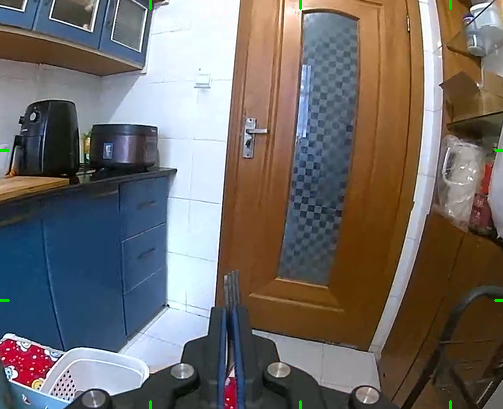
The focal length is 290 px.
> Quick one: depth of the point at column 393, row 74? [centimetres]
approximately 105.8 cm
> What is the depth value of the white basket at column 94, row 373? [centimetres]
approximately 30.1 cm
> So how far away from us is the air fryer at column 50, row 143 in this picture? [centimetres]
approximately 79.6 cm
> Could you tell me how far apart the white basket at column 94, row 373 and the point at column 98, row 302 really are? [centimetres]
approximately 72.7 cm
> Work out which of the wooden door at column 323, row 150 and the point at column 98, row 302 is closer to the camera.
the point at column 98, row 302
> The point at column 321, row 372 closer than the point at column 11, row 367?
no
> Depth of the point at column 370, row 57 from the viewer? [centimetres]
approximately 107.1 cm
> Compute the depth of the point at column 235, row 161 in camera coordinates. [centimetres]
approximately 125.3 cm
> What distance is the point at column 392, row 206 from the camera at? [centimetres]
approximately 114.6 cm
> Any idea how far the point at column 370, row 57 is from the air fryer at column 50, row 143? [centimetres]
approximately 131.0 cm
